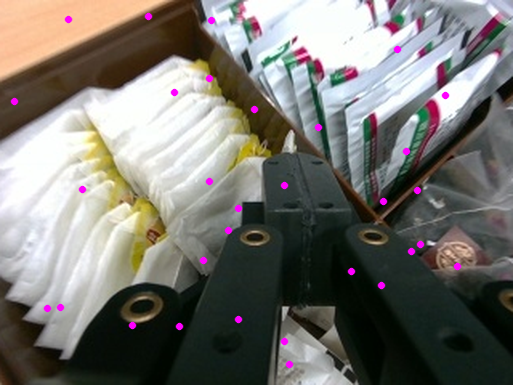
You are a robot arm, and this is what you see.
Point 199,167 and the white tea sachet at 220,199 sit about 1.7 centimeters from each other.
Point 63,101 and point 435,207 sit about 16.7 centimeters from each other.
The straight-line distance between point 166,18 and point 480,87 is 14.3 centimeters.
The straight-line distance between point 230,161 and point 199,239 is 3.7 centimeters.
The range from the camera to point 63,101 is 15.0 centimeters.
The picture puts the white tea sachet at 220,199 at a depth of 15.2 centimeters.
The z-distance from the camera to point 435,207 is 14.8 centimeters.
